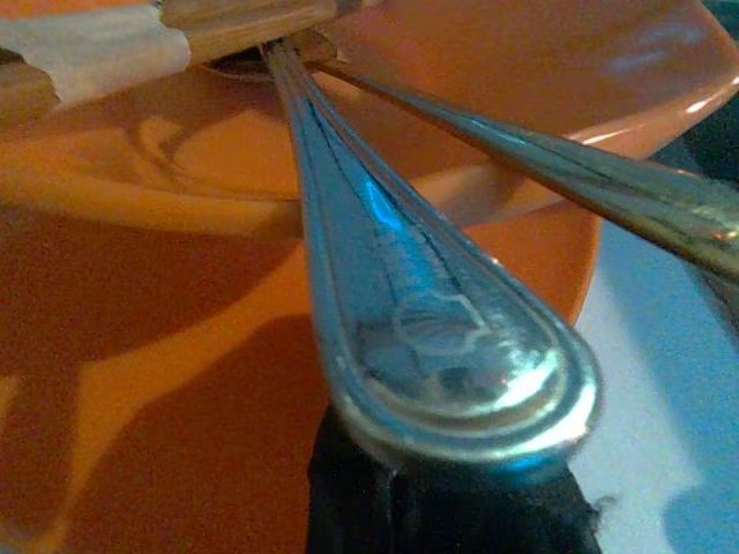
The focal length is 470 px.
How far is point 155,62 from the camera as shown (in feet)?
0.306

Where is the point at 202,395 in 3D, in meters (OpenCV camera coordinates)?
(-0.044, 0.030, 0.118)

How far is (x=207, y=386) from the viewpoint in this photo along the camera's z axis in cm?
12.0

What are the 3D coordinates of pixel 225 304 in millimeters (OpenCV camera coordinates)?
(-44, 8, 137)

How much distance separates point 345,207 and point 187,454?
0.245ft

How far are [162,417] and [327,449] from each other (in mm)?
71

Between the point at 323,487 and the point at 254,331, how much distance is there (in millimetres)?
79

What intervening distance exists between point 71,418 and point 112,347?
0.066 ft

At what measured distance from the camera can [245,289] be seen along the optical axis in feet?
0.456

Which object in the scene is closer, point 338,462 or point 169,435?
point 338,462

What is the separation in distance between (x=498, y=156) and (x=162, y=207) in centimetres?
6.0

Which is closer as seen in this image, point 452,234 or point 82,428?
point 452,234

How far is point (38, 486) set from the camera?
0.323 feet

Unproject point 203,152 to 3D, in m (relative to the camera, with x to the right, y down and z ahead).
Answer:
(-0.053, -0.038, 0.142)

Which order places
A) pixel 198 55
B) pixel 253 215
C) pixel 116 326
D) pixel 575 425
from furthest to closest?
pixel 116 326 > pixel 198 55 > pixel 253 215 > pixel 575 425

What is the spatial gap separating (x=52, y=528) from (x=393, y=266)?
9.0 centimetres

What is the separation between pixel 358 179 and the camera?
0.238ft

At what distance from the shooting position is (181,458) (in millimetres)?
106

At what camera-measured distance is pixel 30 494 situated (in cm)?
9.7

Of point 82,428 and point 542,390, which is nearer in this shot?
point 542,390

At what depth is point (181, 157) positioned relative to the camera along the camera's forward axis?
5.50 inches

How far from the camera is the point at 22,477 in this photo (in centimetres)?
9.9

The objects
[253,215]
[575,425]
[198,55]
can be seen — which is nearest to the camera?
[575,425]
